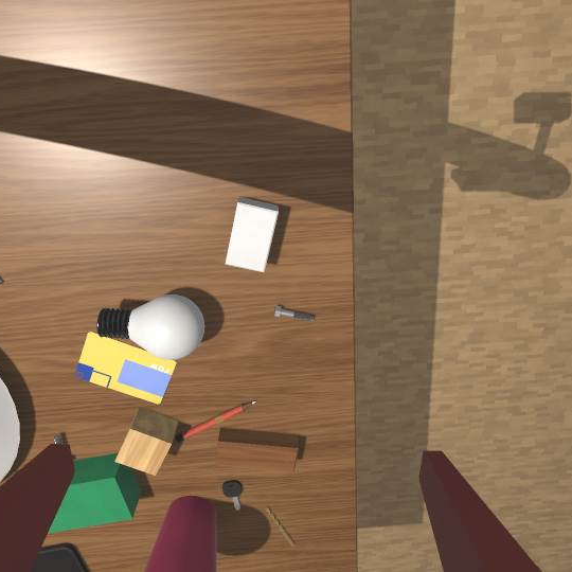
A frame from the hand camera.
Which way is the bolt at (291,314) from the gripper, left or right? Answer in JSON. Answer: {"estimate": "right"}
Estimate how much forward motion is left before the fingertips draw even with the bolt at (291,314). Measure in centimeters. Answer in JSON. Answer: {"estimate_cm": 27.8}
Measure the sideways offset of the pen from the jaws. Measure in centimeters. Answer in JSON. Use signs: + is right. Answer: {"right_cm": -6.4}
